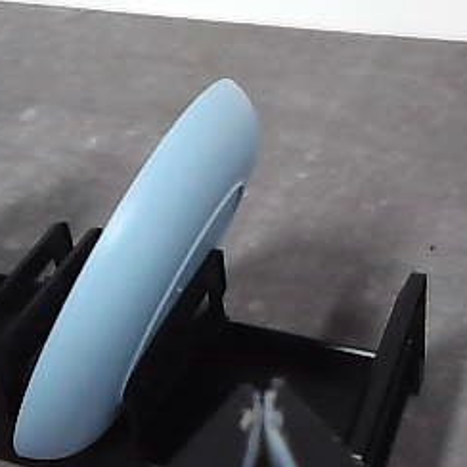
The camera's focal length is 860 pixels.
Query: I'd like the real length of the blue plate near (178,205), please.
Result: 17.9 cm.
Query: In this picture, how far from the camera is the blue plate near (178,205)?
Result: 33.0 cm.
